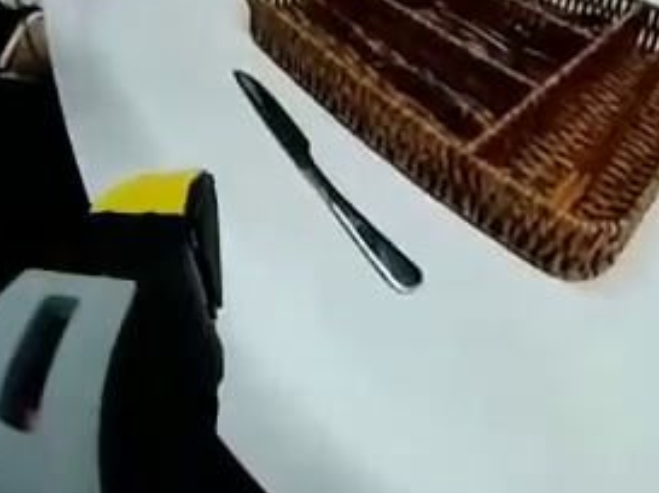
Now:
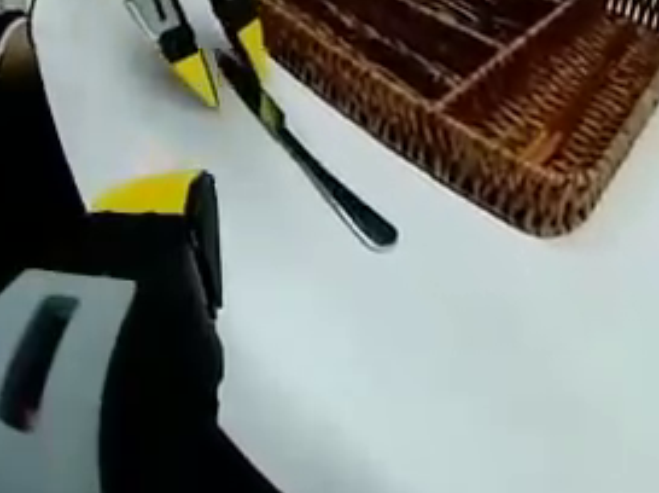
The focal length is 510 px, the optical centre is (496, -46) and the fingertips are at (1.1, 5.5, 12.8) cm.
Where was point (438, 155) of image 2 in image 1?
[467, 196]
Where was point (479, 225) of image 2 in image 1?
[506, 268]
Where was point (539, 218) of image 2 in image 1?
[567, 263]
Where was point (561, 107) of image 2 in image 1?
[590, 146]
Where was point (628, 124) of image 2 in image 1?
out of view
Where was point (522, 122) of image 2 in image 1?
[551, 160]
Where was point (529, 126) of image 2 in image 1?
[558, 166]
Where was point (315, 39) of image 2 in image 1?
[343, 69]
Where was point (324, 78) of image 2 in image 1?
[351, 109]
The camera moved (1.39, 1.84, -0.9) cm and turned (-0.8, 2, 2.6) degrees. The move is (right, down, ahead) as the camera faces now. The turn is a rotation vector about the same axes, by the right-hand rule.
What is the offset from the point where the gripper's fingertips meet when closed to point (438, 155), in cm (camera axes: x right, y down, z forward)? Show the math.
Match in image 1: (467, 196)
Lens distortion: too large to triangulate
Depth by eye ≈ 27.8 cm
Right of the camera ≈ -3.4 cm
Down from the camera ≈ 11.7 cm
Offset = (right, down, depth) - fingertips = (-3.4, 11.7, 27.8) - (1.1, 5.5, 12.8) = (-4.5, 6.2, 15.0) cm
Is that point where the fingertips would close? no
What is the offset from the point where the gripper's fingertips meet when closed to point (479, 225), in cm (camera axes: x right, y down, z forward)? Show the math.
Match in image 1: (506, 268)
Lens distortion: too large to triangulate
Depth by eye ≈ 25.9 cm
Right of the camera ≈ -1.0 cm
Down from the camera ≈ 15.3 cm
Offset = (right, down, depth) - fingertips = (-1.0, 15.3, 25.9) - (1.1, 5.5, 12.8) = (-2.1, 9.8, 13.1) cm
Is that point where the fingertips would close? no
